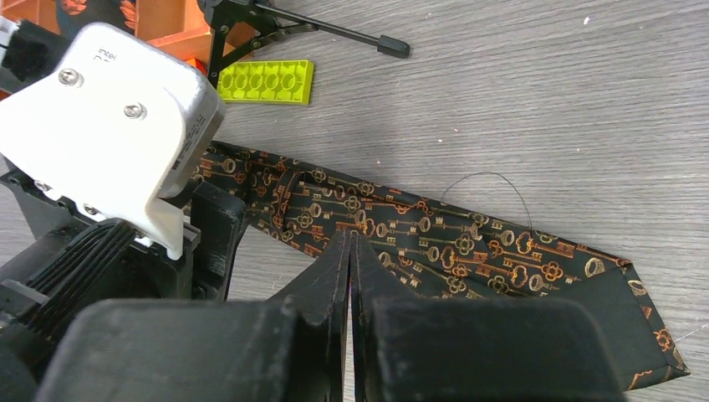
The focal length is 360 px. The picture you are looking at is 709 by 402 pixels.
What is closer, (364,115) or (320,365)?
(320,365)

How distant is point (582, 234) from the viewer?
200 millimetres

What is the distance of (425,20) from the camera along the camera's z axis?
0.800 feet

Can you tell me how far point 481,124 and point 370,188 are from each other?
8.2 cm

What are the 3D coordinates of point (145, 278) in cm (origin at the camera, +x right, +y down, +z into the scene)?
(-8.8, 3.2, 15.0)

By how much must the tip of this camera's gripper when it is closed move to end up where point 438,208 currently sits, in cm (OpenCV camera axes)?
(5.5, -1.3, 7.9)

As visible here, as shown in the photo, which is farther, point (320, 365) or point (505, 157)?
point (505, 157)

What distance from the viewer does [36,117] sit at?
9.6 cm

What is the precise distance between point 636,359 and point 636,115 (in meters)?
0.126

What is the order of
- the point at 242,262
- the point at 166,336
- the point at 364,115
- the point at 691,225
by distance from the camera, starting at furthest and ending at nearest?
1. the point at 242,262
2. the point at 364,115
3. the point at 691,225
4. the point at 166,336

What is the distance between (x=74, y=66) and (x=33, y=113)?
0.65 inches

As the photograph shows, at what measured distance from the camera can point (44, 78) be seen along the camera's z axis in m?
0.104

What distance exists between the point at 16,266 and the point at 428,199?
0.660ft

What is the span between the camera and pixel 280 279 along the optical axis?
289 millimetres

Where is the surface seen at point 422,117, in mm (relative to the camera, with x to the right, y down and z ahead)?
(44, -57, 242)

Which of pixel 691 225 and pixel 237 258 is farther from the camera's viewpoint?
pixel 237 258

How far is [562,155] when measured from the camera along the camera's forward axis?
0.205 meters

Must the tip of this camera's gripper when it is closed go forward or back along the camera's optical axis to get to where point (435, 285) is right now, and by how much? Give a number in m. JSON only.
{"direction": "forward", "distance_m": 0.076}

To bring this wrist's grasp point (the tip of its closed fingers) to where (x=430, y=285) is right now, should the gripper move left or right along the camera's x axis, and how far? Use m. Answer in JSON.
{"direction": "right", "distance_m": 0.049}

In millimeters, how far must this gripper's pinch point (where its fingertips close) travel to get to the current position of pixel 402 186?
107

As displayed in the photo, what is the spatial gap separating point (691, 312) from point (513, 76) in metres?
0.154

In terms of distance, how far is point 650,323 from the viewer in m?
0.181

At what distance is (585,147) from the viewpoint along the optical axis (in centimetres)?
20.0

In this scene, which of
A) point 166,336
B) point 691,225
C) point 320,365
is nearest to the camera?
point 166,336

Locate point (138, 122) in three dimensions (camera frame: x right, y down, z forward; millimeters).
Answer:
(-62, -23, 103)

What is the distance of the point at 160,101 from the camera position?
10.5 cm

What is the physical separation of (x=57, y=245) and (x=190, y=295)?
2.19 inches
